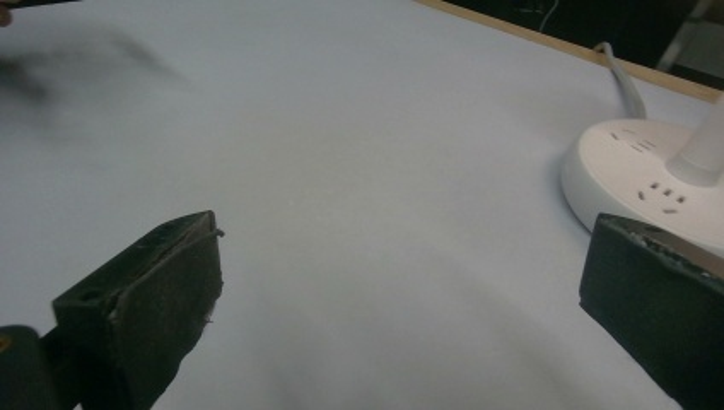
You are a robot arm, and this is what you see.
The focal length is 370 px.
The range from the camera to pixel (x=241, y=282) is 0.18m.
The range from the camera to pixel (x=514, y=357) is 0.15m.
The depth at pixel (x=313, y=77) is 0.33m.
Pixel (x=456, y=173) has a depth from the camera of 0.24m.
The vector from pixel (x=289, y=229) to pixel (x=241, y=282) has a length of 0.04m.
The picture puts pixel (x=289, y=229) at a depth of 0.20m.
